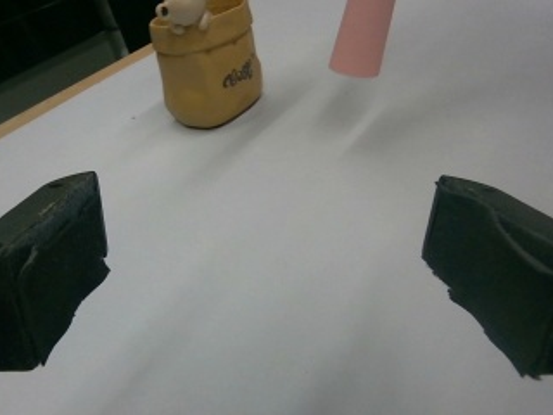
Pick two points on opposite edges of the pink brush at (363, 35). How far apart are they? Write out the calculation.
Real size: about 2.8 cm
Opposite edges: (338, 30), (386, 41)
Size in the image = sqrt((386 - 338)^2 + (41 - 30)^2) = 49 px
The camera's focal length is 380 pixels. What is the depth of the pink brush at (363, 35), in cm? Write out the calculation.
Depth = focal length * real size / size in the image = 380 * 2.8 / 49 = 21.7 cm
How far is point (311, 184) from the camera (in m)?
0.226
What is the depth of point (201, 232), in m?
0.215
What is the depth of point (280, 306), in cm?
16.8
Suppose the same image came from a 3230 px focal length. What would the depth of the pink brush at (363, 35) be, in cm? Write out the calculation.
Depth = focal length * real size / size in the image = 3230 * 2.8 / 49 = 184.6 cm
